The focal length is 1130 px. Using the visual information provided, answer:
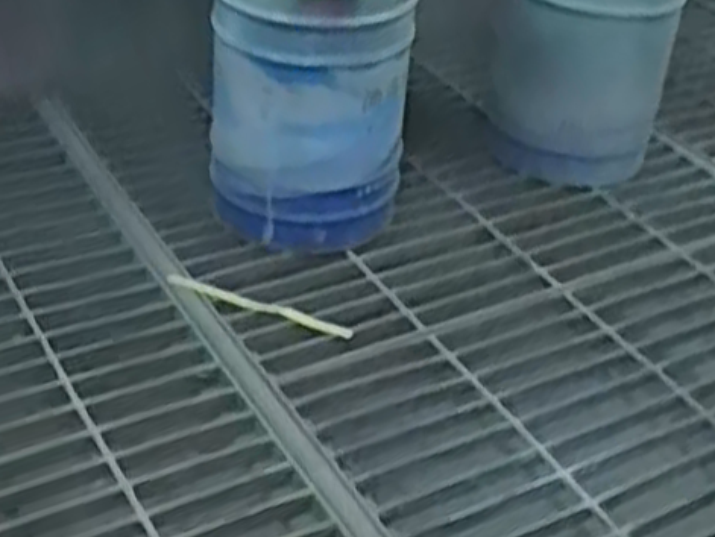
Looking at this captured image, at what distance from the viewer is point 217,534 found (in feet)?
3.729

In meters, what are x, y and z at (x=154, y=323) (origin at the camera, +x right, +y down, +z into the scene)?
(-0.246, 0.067, 1.372)

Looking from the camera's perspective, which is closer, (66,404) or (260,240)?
(66,404)

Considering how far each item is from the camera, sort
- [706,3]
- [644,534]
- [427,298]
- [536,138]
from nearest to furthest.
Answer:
[644,534]
[427,298]
[536,138]
[706,3]

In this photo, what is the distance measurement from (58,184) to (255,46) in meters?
0.406

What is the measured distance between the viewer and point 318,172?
1532 millimetres

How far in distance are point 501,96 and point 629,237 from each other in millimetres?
272

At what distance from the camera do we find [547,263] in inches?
61.91

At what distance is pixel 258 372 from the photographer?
135.1 centimetres

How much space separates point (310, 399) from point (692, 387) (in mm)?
477

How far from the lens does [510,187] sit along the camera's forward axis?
1.682m

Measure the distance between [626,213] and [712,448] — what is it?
45.3cm

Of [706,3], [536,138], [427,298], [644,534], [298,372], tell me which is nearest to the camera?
[644,534]

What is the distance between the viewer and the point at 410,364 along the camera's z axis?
137.5cm

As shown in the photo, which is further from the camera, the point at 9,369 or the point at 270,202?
the point at 270,202

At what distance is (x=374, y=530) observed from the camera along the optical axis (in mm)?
1176

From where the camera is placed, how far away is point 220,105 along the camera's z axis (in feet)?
4.928

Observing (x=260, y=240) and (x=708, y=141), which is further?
(x=708, y=141)

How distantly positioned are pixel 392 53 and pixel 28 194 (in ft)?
1.864

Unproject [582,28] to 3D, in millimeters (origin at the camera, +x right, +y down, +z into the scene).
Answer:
(314, -337, 1584)

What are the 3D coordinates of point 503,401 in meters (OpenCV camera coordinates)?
(0.172, 0.157, 1.346)

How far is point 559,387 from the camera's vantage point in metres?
1.393

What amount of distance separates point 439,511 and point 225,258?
0.487 m
